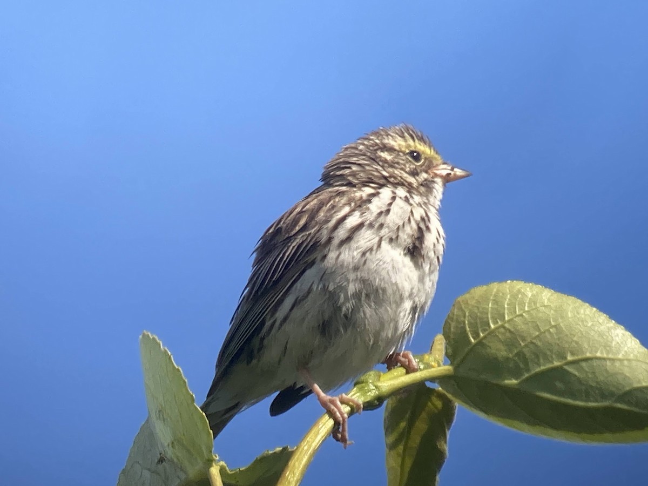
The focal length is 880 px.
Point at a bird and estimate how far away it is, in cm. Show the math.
Location: (338, 279)
Edges: (216, 435), (429, 140)
Size in the image = √((429 - 216)² + (435 - 140)²) = 364 px
Physical size ≈ 10.3 cm
Depth = focal length × physical size / size in the image = 880 × 10.3 / 364 = 24.9 cm
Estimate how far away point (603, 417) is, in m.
0.168
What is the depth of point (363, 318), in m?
0.234
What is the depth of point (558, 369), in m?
0.171
